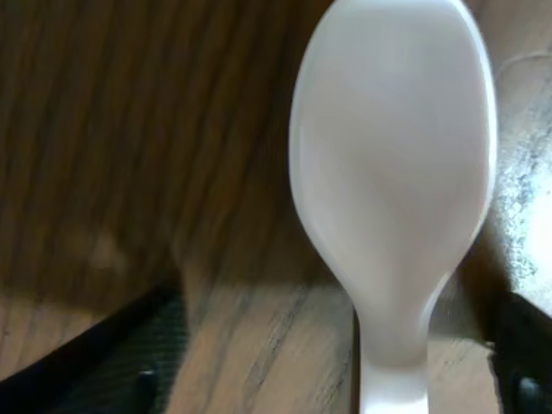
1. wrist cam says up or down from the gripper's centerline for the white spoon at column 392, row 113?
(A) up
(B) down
(A)
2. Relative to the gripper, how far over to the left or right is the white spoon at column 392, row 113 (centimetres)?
0.9 centimeters right
